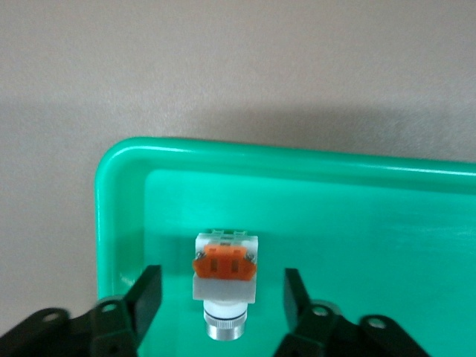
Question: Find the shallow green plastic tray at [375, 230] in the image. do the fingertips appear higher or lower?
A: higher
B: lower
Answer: B

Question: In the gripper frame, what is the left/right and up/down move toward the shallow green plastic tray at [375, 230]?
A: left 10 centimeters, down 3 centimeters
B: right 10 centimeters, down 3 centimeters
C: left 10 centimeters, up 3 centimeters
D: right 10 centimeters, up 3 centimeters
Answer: D

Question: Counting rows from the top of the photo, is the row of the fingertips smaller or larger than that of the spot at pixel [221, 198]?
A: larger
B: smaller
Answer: A

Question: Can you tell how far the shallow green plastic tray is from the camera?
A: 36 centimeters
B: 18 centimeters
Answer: B

